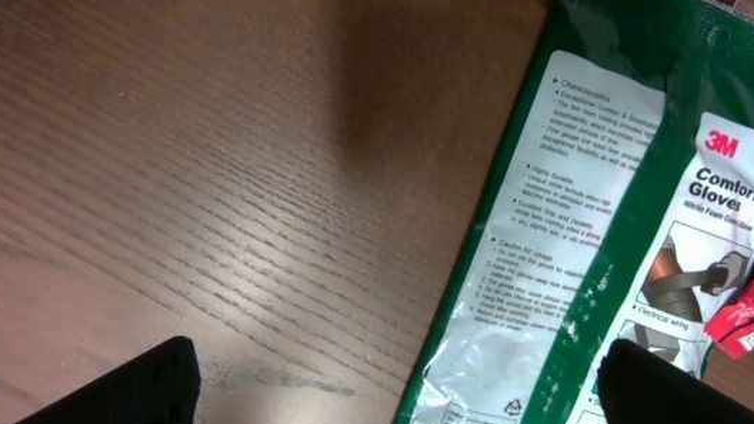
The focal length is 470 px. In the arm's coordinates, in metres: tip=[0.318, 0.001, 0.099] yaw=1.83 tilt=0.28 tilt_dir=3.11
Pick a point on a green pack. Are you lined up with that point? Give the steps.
Green pack: at (680, 102)
Spot straight below the gripper: (373, 230)
Offset right in the image ≈ 0.125 m
Offset up in the image ≈ 0.057 m
Image right, in the arm's axes = (cos(yaw), sin(yaw)) = (cos(1.83), sin(1.83)) = (-0.256, 0.967)
Image up, in the arm's axes = (-sin(yaw), cos(yaw)) = (-0.967, -0.256)
Move = offset right × image right + offset up × image up = 0.125 × (-0.256, 0.967) + 0.057 × (-0.967, -0.256) = (-0.087, 0.106) m
Goal = tip + move = (0.318, 0.001) + (-0.087, 0.106) = (0.231, 0.107) m
Length of the move = √((-0.087)² + 0.106²) = 0.137 m
Lined up (within 0.02 m)? 0.137 ≥ 0.02, so no
